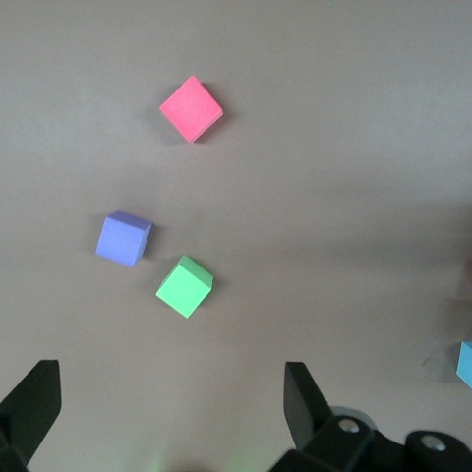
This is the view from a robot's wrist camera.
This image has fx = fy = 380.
Query: Which direction, left or right, do you sweep the blue block at 126,231 to get it closer to the gripper, as the camera sees it?
Result: Right.
Query: Seen from the camera, to align the gripper with the blue block at 126,231, should I move the blue block at 126,231 right or left?
Result: Right.
